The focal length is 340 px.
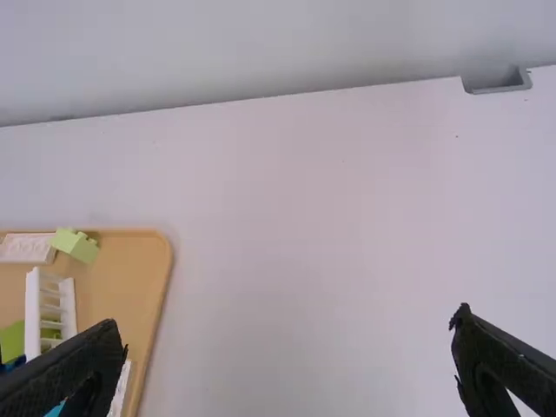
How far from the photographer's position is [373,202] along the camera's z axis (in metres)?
0.327

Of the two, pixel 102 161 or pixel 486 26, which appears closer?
pixel 486 26

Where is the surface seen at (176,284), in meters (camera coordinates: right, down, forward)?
(-0.105, 0.070, 0.325)

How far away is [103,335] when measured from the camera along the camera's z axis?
86 millimetres

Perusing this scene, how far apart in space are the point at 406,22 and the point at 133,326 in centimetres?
40.7

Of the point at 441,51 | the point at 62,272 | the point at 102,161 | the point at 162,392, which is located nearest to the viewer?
the point at 162,392

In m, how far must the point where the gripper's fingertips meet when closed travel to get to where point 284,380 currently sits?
0.200

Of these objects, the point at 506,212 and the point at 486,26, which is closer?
the point at 506,212

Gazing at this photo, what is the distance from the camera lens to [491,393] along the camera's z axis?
81 millimetres

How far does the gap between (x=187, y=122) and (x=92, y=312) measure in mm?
243

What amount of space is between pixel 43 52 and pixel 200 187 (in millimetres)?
266

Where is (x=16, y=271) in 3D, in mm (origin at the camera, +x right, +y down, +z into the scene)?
(-290, 64, 362)

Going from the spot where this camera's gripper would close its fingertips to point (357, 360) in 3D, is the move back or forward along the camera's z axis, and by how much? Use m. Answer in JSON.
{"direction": "forward", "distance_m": 0.170}

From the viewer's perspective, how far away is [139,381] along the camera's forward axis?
281 millimetres

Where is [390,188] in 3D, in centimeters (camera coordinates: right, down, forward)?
(10.3, -2.3, 33.2)

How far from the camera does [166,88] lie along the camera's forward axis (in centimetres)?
45.2

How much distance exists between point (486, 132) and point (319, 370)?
0.282 meters

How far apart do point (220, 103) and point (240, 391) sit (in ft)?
1.085

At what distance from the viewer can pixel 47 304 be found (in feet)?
1.009

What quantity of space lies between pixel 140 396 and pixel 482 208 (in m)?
0.340

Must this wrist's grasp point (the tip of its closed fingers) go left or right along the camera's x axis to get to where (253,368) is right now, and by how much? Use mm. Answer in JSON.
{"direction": "left", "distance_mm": 27}

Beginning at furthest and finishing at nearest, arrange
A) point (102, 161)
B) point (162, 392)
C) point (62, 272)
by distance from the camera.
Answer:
1. point (102, 161)
2. point (62, 272)
3. point (162, 392)

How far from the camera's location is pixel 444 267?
0.941ft

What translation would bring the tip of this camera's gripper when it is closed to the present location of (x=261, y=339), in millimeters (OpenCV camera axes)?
(-21, 73, 191)

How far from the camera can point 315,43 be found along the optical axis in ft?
1.254

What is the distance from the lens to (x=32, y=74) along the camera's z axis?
44.1 centimetres

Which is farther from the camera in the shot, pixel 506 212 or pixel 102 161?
pixel 102 161
